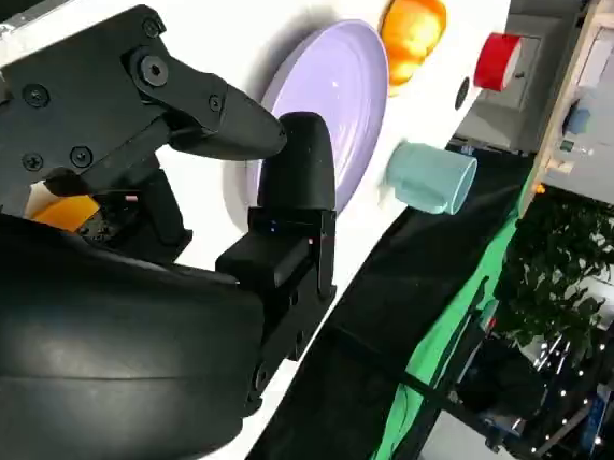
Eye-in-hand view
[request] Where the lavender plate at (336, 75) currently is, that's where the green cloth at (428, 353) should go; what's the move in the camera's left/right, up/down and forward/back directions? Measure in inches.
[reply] left by 11.5 in, then up by 17.2 in, then back by 22.2 in
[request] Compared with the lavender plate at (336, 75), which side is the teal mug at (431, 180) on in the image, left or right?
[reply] right
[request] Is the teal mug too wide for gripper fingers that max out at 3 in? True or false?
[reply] true
